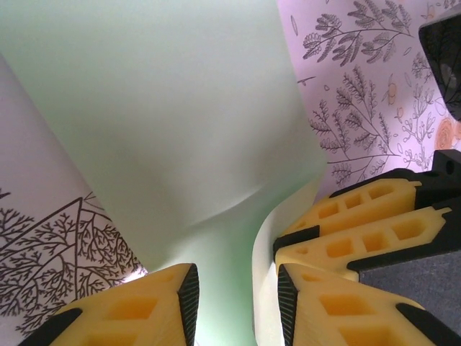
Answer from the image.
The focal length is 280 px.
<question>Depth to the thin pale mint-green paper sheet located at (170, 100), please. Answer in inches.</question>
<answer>Somewhere near 3.9 inches.</answer>
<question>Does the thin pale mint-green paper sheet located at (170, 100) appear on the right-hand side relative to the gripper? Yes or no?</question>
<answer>no</answer>
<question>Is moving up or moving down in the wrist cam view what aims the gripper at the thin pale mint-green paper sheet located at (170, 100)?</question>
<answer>Move the hand up.</answer>
